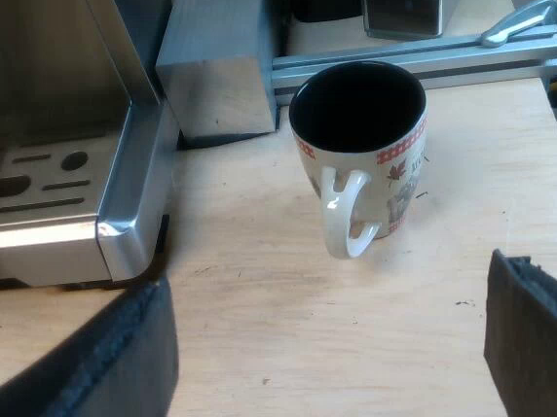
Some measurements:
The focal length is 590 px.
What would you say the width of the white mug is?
~75mm.

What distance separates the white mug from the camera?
~333mm.

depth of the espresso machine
~443mm.

